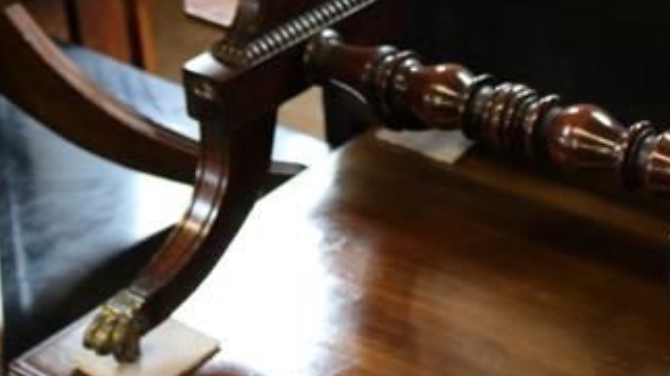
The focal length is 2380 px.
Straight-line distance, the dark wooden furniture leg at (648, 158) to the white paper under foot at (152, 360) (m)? Roughly 0.39 m
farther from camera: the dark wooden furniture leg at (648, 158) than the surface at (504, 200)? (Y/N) N
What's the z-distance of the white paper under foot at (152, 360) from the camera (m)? Roughly 1.63 m
